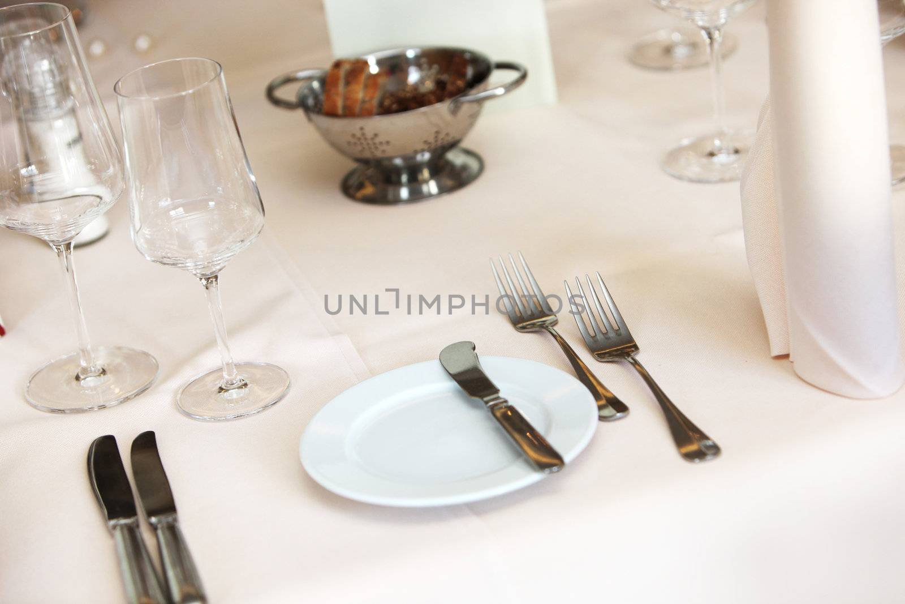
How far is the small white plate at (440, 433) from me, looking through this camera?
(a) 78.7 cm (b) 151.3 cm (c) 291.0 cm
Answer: a
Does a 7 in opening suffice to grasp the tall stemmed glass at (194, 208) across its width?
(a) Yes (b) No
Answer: a
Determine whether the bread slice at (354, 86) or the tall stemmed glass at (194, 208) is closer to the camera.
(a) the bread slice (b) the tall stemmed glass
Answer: b
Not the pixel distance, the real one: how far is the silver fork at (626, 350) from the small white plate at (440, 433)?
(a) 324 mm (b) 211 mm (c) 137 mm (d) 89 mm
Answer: c
